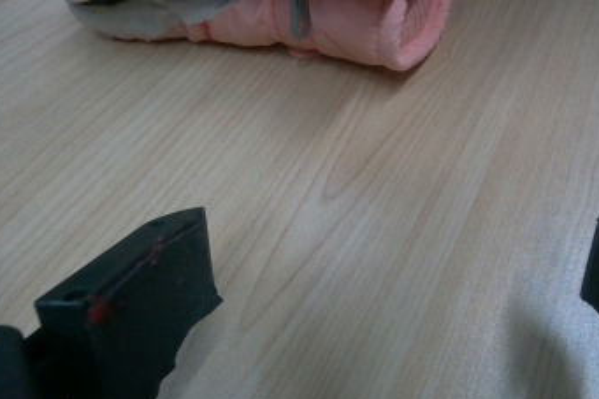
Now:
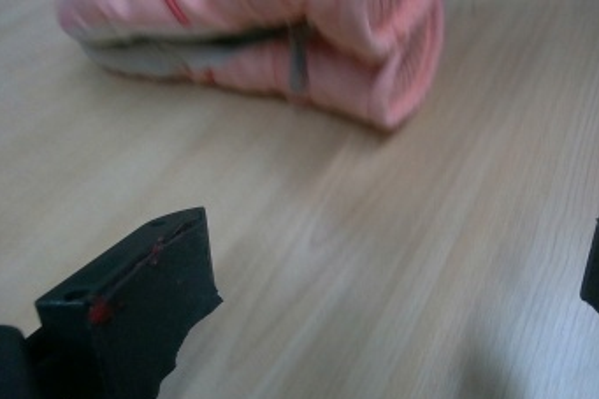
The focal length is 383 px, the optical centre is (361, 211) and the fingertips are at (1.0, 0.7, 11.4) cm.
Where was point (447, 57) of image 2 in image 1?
out of view
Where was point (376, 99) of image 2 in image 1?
[387, 35]
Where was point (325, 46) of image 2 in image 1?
out of view
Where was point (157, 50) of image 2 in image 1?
[149, 6]
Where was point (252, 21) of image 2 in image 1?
out of view
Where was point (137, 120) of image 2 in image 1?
[135, 84]
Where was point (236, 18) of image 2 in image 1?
out of view
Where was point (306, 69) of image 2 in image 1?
[308, 11]
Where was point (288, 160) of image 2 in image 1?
[295, 114]
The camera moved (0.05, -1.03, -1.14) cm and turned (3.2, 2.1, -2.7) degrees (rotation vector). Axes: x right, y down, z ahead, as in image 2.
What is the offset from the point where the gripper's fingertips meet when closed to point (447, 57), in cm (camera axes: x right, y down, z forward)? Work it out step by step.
Same point in image 1: out of view, so can't triangulate
Depth ~ 21.3 cm
Right of the camera = (x - centre x) * depth / focal length = (447 - 361) * 21.3 / 383 = 4.8 cm
Down from the camera = (y - centre y) * depth / focal length = (57 - 211) * 21.3 / 383 = -8.6 cm
From the fingertips = (right, down, depth) - fingertips = (4.8, -8.6, 21.3) - (1.0, 0.7, 11.4) = (3.8, -9.3, 9.9) cm
Would closing now pinch that exact spot? no
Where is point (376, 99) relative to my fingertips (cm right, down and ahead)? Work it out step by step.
Same point in image 1: (387, 35)
Lens distortion: small
With the camera's turn undone = (387, 35) rotated by (-3.2, -2.1, 2.7) degrees = (380, 62)
Parallax in y = 62 - 99 = -37 px
Pixels from centre = 62 - 211 = -149 px
Depth = (focal length * move down - pixels from centre * move ahead) / parallax = (383 * (-1.03) - (-149) * (-1.14)) / (-37) = (-394.49 - 169.86) / (-37) = -564.35 / (-37) = 15.3 cm
Right of the camera = (x - centre x) * depth / focal length = (376 - 361) * 15.3 / 383 = 0.6 cm
Down from the camera = (y - centre y) * depth / focal length = (99 - 211) * 15.3 / 383 = -4.5 cm
From the fingertips = (right, down, depth) - fingertips = (0.6, -4.5, 15.3) - (1.0, 0.7, 11.4) = (-0.4, -5.2, 3.9) cm
Would closing now pinch that exact spot? no
